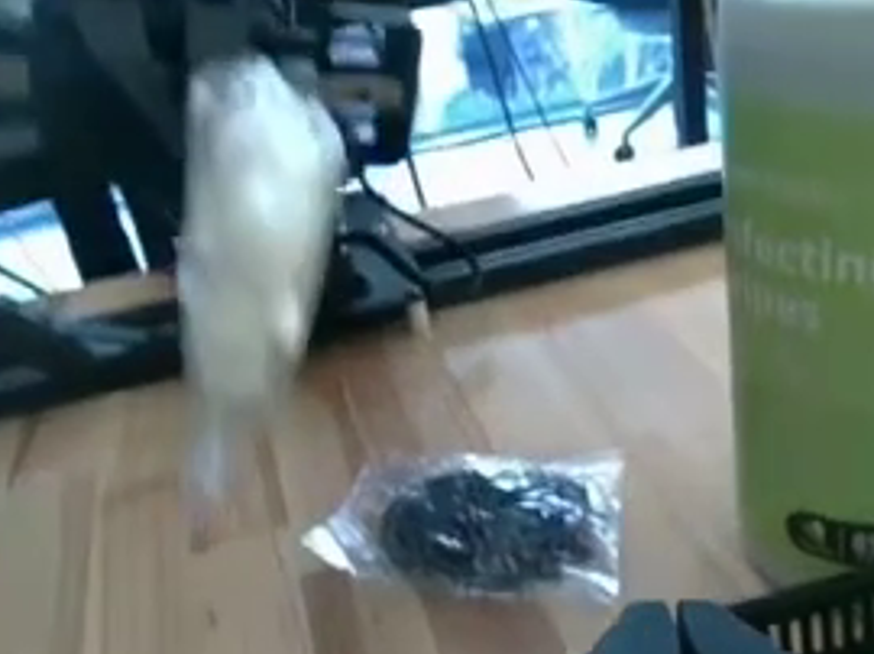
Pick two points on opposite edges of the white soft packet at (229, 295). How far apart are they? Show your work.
Actual span ≈ 3.3 cm
Endpoints: (179, 293), (315, 301)
Span in the image = √((315 - 179)² + (301 - 293)²) = 136 px
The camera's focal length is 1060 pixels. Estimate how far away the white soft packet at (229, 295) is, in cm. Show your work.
Distance from the camera = focal length × actual span / span in the image = 1060 × 3.3 / 136 = 25.7 cm
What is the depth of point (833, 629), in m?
0.32
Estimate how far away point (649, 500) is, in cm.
45.6
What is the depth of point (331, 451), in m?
0.52
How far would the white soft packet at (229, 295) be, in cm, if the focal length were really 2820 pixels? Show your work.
Distance from the camera = focal length × actual span / span in the image = 2820 × 3.3 / 136 = 68.4 cm
